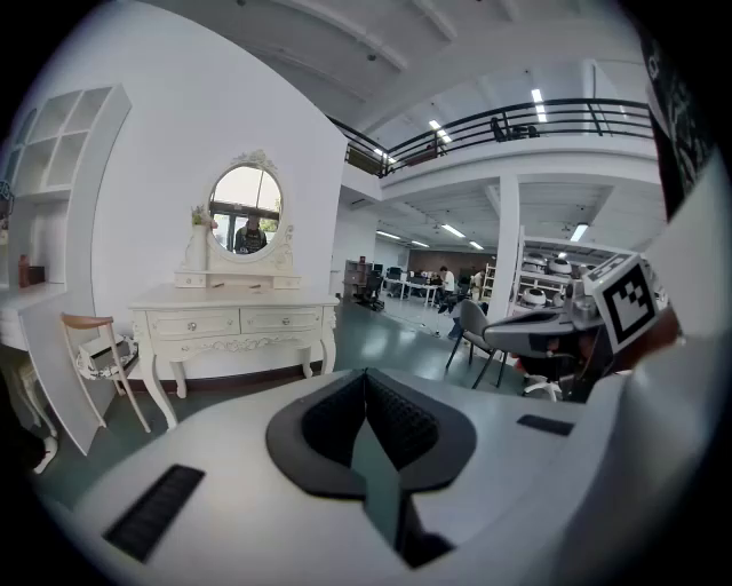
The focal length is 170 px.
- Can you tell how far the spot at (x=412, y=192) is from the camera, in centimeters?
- Somewhere near 285.4 centimeters.
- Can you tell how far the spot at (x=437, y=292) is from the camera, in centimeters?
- Somewhere near 556.5 centimeters.
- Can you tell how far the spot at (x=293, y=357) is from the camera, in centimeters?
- Somewhere near 122.9 centimeters.
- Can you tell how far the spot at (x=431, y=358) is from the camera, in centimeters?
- Somewhere near 189.2 centimeters.
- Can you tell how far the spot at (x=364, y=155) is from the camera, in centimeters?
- Somewhere near 306.2 centimeters.
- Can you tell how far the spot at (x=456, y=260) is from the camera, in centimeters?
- Somewhere near 547.9 centimeters.
